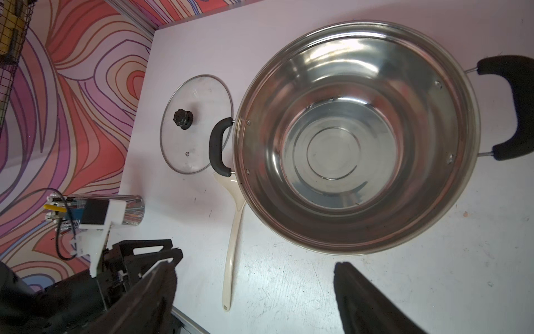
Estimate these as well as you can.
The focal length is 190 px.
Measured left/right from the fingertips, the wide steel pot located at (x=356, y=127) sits 16.6 centimetres right.
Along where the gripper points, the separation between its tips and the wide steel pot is 25.1 centimetres.
